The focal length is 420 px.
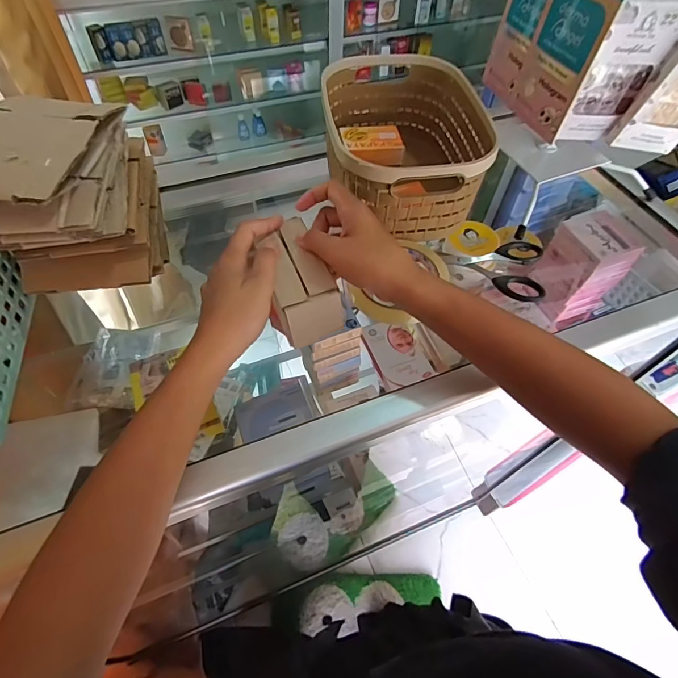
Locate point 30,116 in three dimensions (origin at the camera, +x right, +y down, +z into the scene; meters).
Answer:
(-0.256, -0.185, 0.339)

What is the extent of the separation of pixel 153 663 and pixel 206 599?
0.19 m

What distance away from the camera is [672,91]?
364mm

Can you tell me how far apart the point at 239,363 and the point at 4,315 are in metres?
0.51

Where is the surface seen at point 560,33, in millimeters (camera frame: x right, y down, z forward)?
(196, -270, 364)

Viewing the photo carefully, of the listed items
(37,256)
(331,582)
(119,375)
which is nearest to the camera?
(37,256)

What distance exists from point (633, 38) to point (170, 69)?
5.372 feet

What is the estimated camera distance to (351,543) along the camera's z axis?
1.21 m

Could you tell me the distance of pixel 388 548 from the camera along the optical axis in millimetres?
1224

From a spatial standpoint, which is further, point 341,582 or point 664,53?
point 341,582

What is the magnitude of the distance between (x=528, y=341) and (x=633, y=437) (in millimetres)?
88

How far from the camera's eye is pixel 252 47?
5.088ft

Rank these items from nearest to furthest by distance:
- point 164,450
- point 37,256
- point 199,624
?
1. point 164,450
2. point 37,256
3. point 199,624

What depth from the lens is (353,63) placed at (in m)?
0.46

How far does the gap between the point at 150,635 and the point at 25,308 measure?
919mm

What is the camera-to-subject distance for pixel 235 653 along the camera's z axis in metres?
1.00

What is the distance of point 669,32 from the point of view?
0.34 meters

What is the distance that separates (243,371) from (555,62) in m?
0.68

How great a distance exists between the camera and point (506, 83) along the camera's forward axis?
44.2 cm

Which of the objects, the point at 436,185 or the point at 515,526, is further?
the point at 515,526

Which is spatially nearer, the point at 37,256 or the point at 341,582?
the point at 37,256

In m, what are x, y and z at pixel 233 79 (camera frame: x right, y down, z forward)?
(-0.412, -1.016, 1.602)

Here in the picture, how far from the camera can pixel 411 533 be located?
4.069 feet
